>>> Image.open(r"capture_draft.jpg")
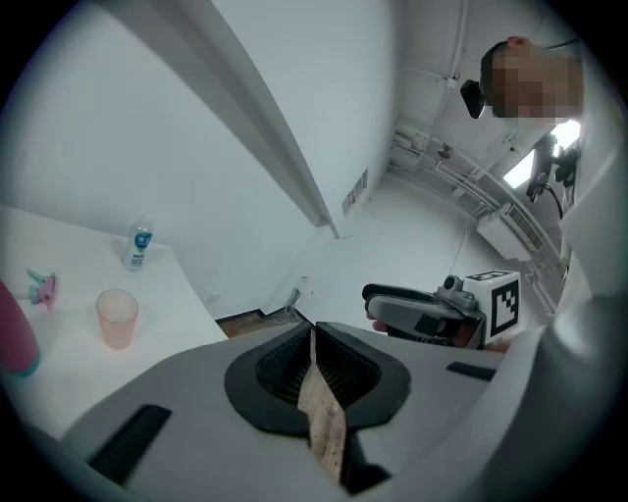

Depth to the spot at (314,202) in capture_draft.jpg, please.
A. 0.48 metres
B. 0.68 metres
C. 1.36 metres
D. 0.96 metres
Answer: C
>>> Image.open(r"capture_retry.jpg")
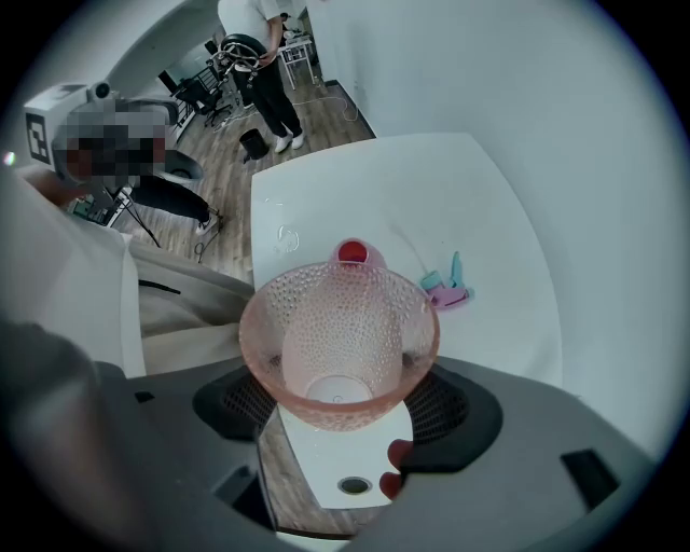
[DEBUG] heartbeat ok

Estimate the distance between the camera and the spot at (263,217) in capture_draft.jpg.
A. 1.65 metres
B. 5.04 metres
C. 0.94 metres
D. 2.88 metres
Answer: C
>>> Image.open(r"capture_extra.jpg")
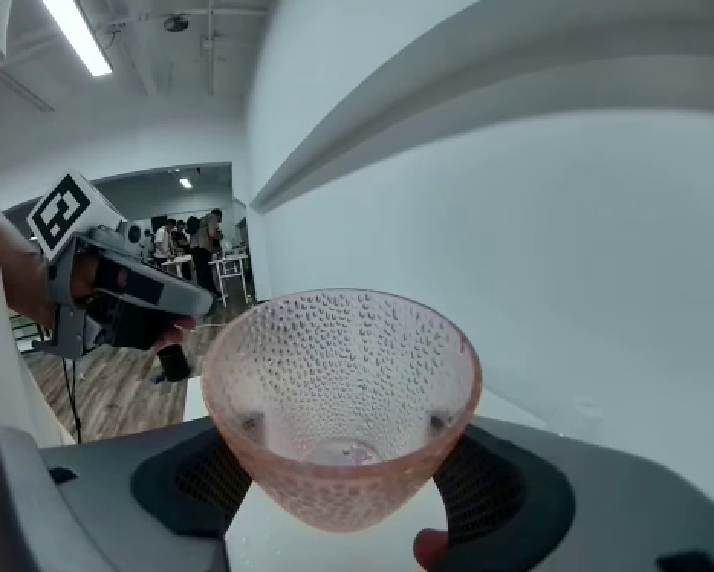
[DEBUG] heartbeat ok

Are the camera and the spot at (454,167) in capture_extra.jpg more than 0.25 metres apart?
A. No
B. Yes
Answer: B
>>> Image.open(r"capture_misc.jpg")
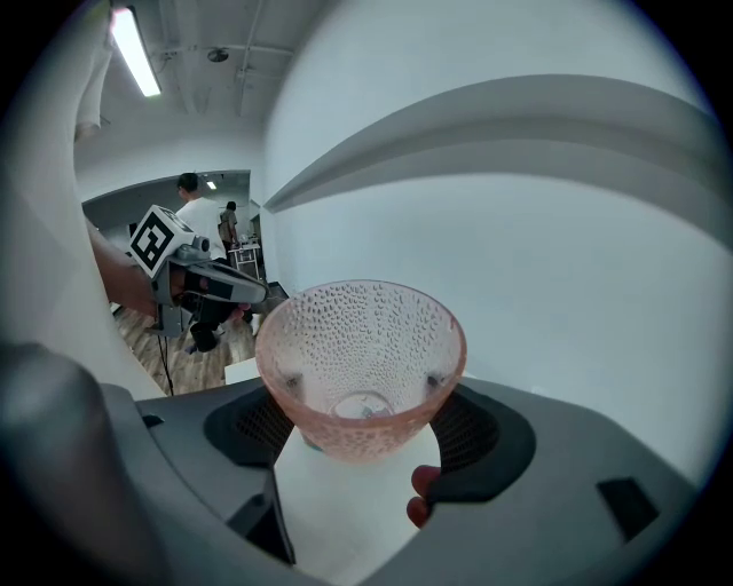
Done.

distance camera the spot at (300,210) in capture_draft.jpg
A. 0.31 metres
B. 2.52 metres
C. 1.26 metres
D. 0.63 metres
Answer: C
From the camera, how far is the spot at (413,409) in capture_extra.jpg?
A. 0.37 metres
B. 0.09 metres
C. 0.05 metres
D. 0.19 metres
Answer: B
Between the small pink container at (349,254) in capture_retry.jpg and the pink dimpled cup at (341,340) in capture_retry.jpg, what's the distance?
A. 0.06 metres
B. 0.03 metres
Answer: A
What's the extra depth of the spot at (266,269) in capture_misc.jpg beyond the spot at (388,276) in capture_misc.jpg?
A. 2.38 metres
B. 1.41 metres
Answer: A
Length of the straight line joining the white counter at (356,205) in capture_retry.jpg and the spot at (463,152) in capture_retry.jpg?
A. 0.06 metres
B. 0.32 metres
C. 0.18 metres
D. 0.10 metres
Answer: B
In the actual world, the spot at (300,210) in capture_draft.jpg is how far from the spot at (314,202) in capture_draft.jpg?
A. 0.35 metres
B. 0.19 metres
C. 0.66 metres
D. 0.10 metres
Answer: B
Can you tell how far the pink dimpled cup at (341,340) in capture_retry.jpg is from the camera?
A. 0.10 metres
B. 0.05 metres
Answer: A
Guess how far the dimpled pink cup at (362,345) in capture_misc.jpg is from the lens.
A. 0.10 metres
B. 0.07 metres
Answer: A
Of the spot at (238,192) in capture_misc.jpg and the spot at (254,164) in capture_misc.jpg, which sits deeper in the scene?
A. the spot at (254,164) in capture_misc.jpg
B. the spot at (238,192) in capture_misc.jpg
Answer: B
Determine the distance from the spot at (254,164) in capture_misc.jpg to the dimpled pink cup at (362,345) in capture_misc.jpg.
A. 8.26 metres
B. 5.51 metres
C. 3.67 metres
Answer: C
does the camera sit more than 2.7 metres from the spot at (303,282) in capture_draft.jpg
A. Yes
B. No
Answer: B
